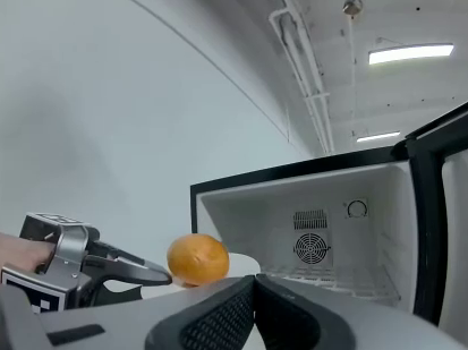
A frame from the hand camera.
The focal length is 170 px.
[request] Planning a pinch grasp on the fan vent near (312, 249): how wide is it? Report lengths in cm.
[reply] 8.0 cm
